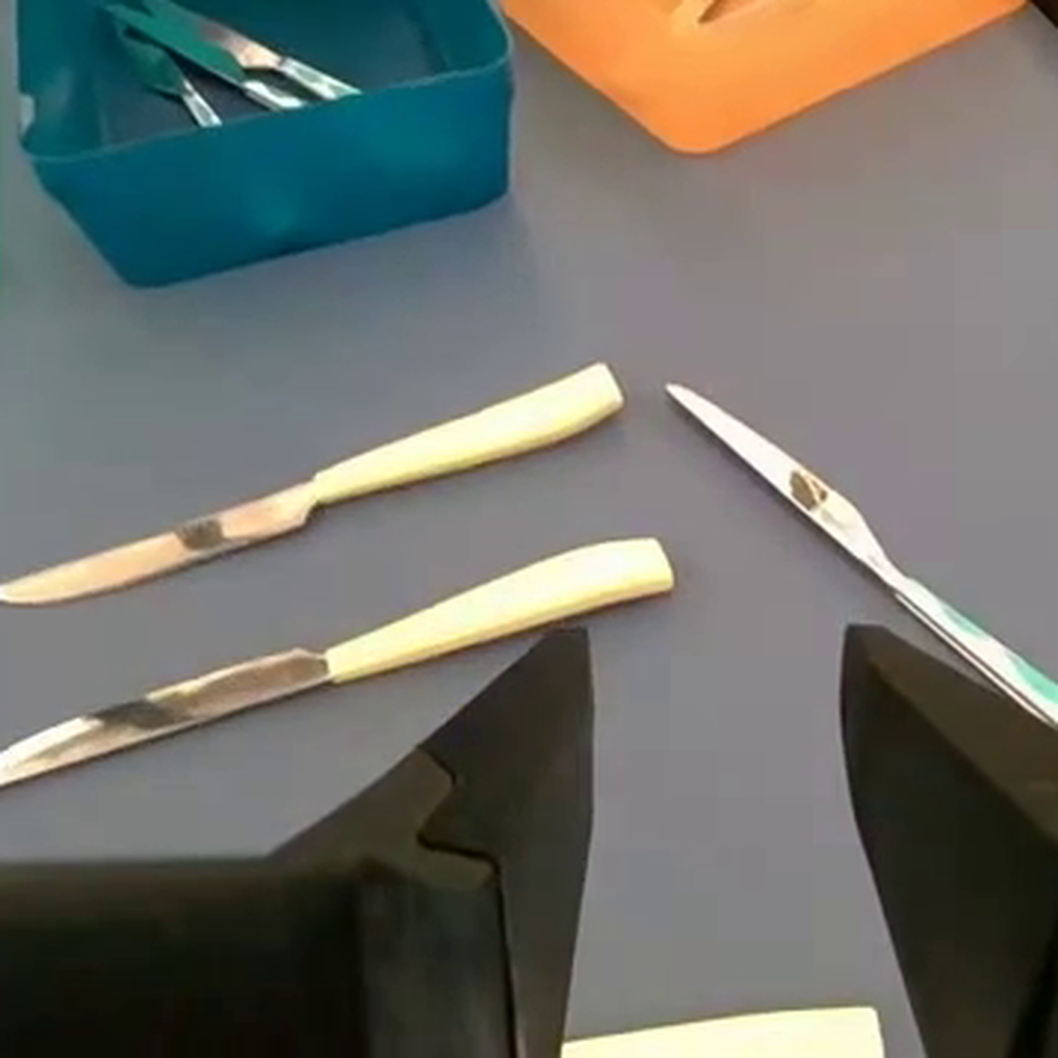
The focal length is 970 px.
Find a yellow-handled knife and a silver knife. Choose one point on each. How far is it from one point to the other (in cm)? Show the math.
Yellow-handled knife: at (560, 409), depth ≈ 34.0 cm
Silver knife: at (613, 571), depth ≈ 30.3 cm
Gap in the image plane ≈ 5.9 cm
Depth gap = 34.0 - 30.3 = 3.7 cm
Distance = √(gap in the image plane² + depth gap²) = √(5.9² + 3.7²) = 7.0 cm
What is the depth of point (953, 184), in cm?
42.3
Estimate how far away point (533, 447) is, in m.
0.344
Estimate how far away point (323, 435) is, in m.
0.348
